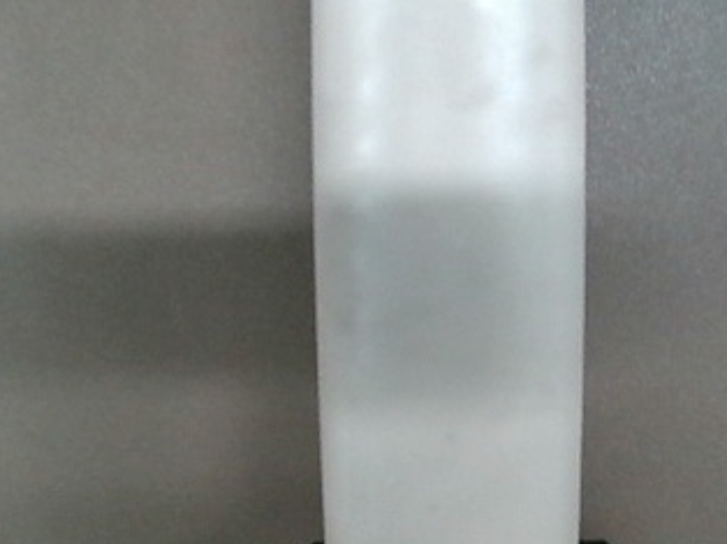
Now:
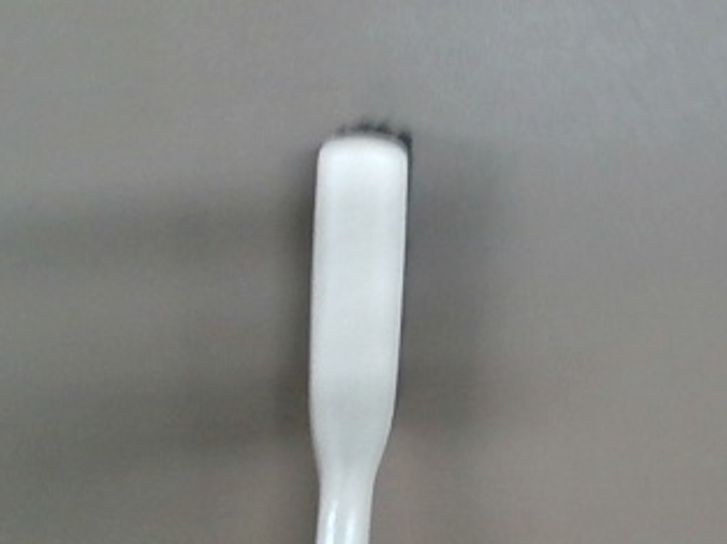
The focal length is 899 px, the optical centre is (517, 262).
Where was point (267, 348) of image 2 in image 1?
[206, 323]
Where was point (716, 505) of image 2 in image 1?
out of view
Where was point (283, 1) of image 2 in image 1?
out of view
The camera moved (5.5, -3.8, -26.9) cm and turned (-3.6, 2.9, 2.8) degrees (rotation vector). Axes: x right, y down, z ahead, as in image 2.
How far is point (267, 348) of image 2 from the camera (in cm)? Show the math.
Match in image 1: (206, 323)
Lens distortion: small
Without the rotation = (206, 323) rotated by (3.6, -2.9, -2.8) degrees = (157, 284)
Shift in x = 157 - 267 = -110 px
Pixels from centre = 157 - 517 = -360 px
Depth = (focal length * move right - pixels from centre * move ahead) / shift = (899 * 5.5 - (-360) * (-26.9)) / (-110) = (4944.5 - 9684) / (-110) = -4739.5 / (-110) = 43.1 cm
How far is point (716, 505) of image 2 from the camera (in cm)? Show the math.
Match in image 1: out of view, so can't triangulate
Depth ~ 46.2 cm
